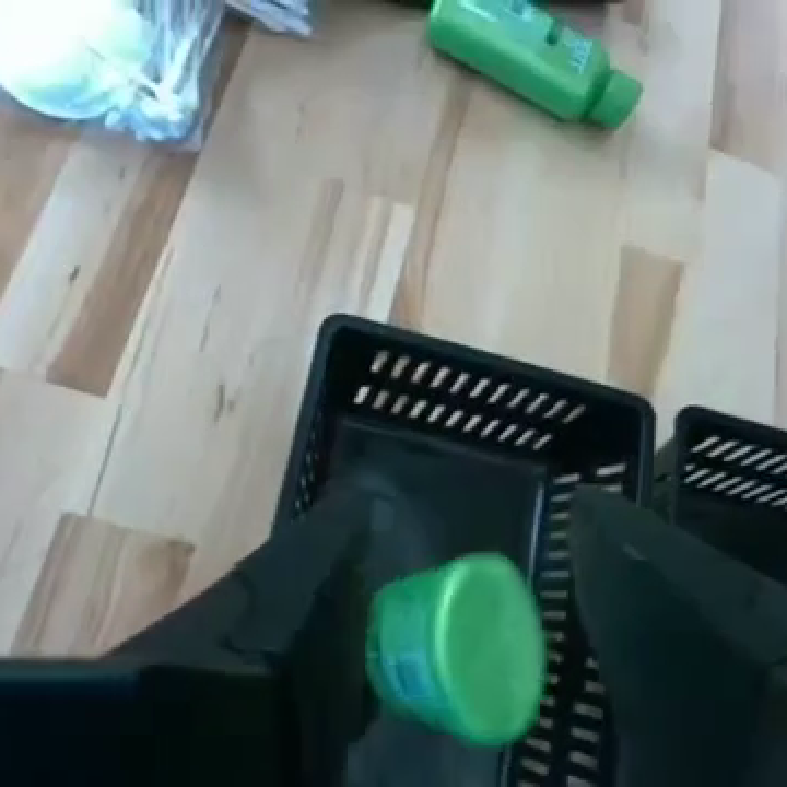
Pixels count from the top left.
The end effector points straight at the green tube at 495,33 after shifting 0.03m to the right and 0.10m up.
